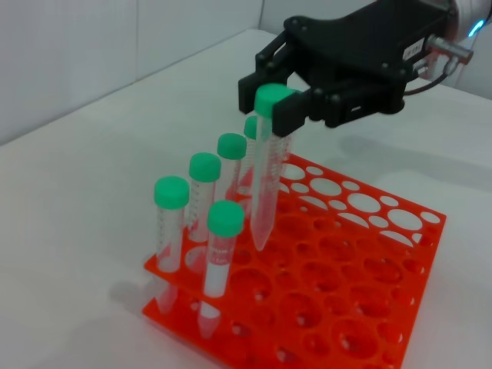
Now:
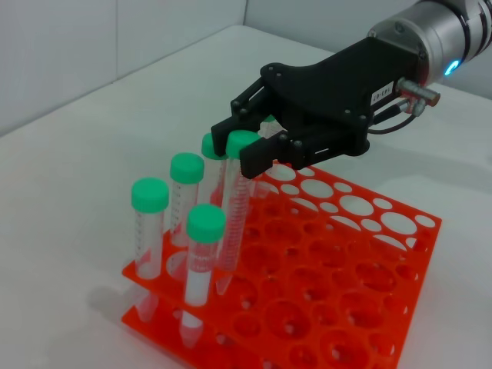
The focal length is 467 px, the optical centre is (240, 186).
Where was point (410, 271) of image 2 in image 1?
[417, 265]
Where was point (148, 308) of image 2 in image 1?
[167, 300]
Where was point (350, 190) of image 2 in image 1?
[357, 188]
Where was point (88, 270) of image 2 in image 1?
[108, 266]
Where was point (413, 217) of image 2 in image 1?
[419, 214]
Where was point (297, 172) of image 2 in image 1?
[306, 171]
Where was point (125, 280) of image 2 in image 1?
[146, 274]
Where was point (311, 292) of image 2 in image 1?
[321, 285]
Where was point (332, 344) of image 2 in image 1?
[342, 334]
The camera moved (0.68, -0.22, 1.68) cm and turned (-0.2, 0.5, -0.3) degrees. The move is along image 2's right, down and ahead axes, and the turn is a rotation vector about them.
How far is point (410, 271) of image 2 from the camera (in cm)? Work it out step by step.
Match in image 1: (417, 265)
Lens distortion: small
With the camera's turn undone = (417, 265) rotated by (0.2, -0.5, 0.3) degrees = (412, 264)
Disparity in y = 264 - 271 = -7 px, too small to triangulate
Depth by eye: about 33.4 cm
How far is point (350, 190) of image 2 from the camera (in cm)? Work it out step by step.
Match in image 1: (357, 188)
Lens distortion: small
With the camera's turn undone = (357, 188) rotated by (0.2, -0.5, 0.3) degrees = (353, 187)
Disparity in x = 353 - 350 = 3 px, too small to triangulate
Depth by eye: about 41.9 cm
